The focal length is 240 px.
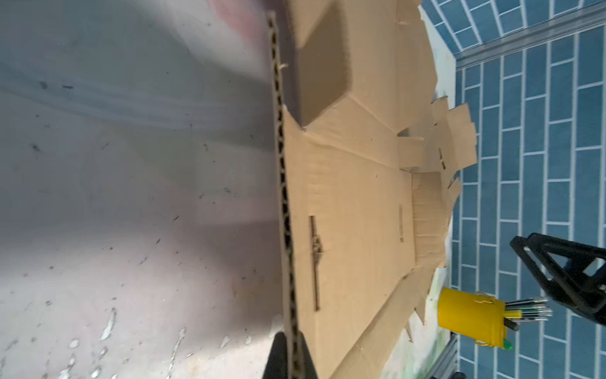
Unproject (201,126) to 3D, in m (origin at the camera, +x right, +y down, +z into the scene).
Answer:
(-0.075, -0.042, 0.172)

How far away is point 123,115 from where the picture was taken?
0.138 meters

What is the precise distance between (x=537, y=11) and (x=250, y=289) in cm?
81.1

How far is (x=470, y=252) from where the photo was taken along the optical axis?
716 mm

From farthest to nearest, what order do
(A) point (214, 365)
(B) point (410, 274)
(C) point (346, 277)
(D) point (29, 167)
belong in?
1. (B) point (410, 274)
2. (C) point (346, 277)
3. (A) point (214, 365)
4. (D) point (29, 167)

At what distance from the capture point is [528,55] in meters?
0.661

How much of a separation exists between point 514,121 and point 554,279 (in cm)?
53.3

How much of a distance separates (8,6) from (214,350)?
0.218 m

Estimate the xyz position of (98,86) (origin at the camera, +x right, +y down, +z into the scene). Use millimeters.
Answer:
(-115, -54, 130)

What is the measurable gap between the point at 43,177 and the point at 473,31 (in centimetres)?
84.5

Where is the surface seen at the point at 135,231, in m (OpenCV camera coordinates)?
(-0.103, 0.024, 0.140)

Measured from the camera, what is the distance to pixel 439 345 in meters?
0.613

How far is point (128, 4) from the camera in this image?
0.142 metres

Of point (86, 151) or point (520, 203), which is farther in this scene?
point (520, 203)

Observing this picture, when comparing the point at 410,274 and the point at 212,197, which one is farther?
the point at 410,274

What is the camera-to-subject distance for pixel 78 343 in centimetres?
11.9

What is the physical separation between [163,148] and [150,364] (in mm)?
131

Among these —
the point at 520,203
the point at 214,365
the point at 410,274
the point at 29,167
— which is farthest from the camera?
the point at 520,203

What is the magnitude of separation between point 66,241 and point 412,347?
0.559 meters

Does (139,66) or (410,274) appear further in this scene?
(410,274)

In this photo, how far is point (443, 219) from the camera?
478mm

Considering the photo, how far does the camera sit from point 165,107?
0.155 m

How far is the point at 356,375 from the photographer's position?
23.7 centimetres
